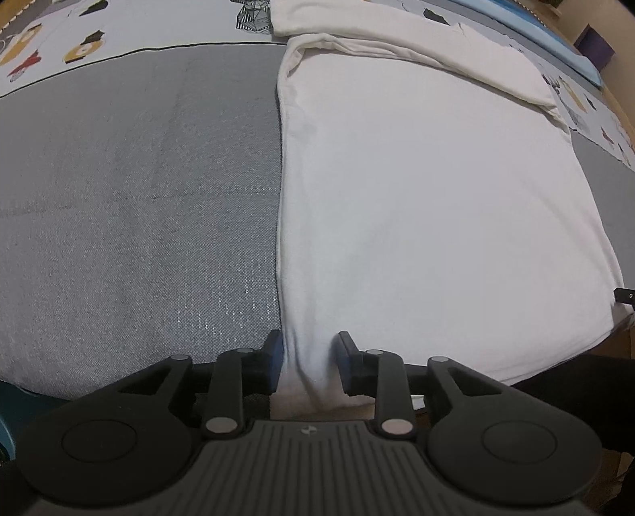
**Question:** Depth check: is the spot at pixel 505,97 in front of the spot at pixel 481,203 from the camera's point of view? (yes/no)
**Answer:** No

**Question:** Tell me the distance from the viewpoint to the spot at pixel 496,349. Roughly is fine. Answer in a sentence.
**Answer:** The spot at pixel 496,349 is at a depth of 180 millimetres.

**Question:** Depth to the spot at pixel 555,358, please. Roughly is fine. Answer in a sentence.
**Answer:** The camera sees the spot at pixel 555,358 at a depth of 196 millimetres.

**Question:** What's the range from the camera to the spot at pixel 99,121? Roughly is fine. Answer in a sentence.
**Answer:** From the lens, the spot at pixel 99,121 is about 194 millimetres away.

